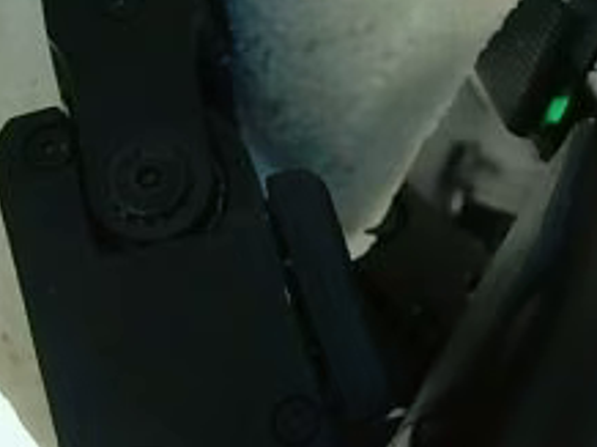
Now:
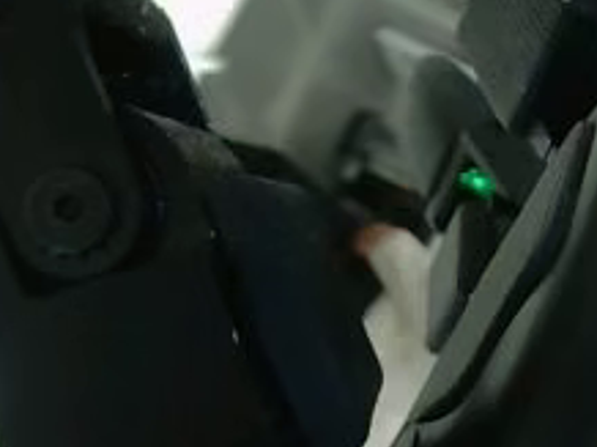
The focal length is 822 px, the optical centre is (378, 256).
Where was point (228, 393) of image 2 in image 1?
moved
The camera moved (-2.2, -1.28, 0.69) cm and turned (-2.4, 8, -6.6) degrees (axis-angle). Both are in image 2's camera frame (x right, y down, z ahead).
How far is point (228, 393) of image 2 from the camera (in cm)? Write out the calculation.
In image 1: it moved, so can't triangulate
Depth ≈ 7.0 cm
